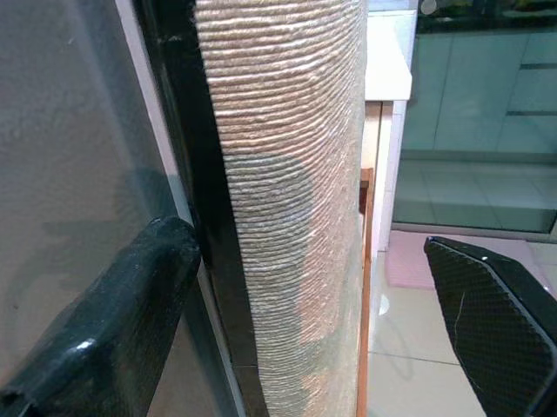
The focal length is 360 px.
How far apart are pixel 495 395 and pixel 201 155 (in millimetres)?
75

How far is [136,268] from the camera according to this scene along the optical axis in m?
0.071

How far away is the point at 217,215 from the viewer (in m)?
0.075

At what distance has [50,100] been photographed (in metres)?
0.079

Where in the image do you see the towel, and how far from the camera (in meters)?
(287, 218), 0.080 meters

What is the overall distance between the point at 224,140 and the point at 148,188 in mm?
37

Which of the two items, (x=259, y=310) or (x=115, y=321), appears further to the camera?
(x=259, y=310)

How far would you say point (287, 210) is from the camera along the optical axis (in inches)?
3.10

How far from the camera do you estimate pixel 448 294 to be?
0.091 metres

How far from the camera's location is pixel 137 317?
6.4 cm

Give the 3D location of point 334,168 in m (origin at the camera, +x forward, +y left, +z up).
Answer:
(0.087, -0.013, 0.011)

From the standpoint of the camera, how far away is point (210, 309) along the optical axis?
10.8 centimetres

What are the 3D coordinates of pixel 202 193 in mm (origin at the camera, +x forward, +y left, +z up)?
(72, 17, 4)

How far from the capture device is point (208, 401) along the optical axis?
0.129m

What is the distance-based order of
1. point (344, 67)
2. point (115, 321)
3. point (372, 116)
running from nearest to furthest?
point (115, 321) < point (344, 67) < point (372, 116)

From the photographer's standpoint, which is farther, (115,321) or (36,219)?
(36,219)

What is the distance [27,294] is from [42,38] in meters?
0.077
